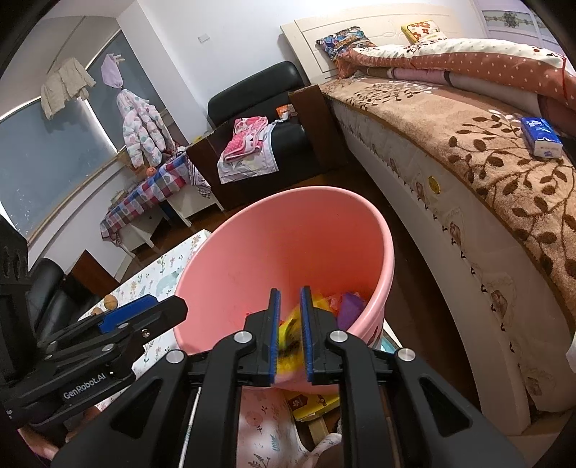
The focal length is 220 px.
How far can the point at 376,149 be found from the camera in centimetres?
66.0

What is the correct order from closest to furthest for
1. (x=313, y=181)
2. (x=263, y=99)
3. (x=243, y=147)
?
1. (x=243, y=147)
2. (x=313, y=181)
3. (x=263, y=99)

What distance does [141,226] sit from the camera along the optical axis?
174.4 cm

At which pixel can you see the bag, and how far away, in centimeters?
(288, 331), 11.5 centimeters

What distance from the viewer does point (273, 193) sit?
142.8 centimetres

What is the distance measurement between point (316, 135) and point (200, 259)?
113.9cm

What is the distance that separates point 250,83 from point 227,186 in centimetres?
88.2

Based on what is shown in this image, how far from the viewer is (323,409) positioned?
27.0 centimetres

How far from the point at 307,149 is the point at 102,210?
205.2cm

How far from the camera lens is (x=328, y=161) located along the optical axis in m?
1.28

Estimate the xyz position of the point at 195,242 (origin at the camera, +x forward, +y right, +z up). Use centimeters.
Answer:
(34.3, -15.4, -0.8)

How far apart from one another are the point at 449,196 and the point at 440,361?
42.2cm

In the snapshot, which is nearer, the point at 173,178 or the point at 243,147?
the point at 243,147

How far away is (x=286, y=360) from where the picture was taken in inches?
4.25

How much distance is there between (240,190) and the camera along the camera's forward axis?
4.669 feet

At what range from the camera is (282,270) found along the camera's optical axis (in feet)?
1.07

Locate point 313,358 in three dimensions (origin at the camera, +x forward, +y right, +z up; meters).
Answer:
(0.071, 0.009, -0.043)

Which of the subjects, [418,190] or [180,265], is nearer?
[180,265]
